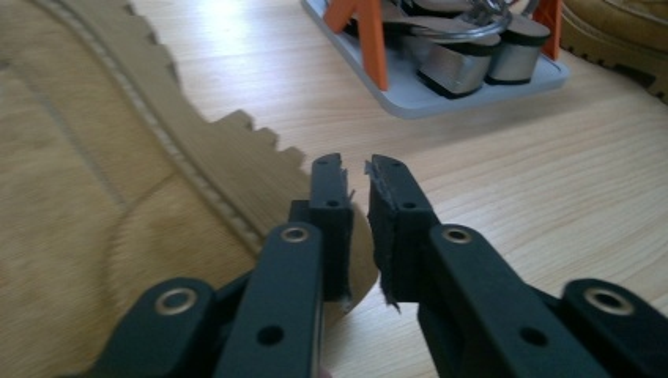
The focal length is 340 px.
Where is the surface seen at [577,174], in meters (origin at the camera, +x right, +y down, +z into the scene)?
(0.213, -0.013, 0.297)

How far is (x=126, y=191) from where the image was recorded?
0.130 m

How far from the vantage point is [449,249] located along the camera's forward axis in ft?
0.237

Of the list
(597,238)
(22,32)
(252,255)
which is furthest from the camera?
(597,238)

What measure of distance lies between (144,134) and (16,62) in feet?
0.206

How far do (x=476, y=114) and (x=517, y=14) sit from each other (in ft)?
0.378

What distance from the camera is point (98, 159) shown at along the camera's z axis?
13.4 cm

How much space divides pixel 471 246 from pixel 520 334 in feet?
0.075

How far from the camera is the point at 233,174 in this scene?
0.140 metres

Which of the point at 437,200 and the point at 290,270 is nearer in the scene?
the point at 290,270

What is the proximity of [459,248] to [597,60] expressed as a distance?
49.8 cm

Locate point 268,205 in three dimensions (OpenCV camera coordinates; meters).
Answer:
(-0.025, 0.006, 0.133)

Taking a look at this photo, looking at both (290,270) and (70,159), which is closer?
(290,270)

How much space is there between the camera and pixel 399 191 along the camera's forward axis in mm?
94

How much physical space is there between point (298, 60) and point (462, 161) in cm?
19.4

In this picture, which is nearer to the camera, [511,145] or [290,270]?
[290,270]

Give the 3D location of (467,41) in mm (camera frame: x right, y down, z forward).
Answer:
(112, -124, 286)

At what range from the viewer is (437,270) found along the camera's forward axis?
0.072m

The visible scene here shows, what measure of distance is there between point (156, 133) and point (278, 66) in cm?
21.8

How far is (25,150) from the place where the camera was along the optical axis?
127 mm

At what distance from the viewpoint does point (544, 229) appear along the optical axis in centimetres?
25.4

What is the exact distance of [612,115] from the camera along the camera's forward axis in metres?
0.361

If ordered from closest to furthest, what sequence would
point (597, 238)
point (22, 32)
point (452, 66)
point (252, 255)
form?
1. point (252, 255)
2. point (22, 32)
3. point (597, 238)
4. point (452, 66)
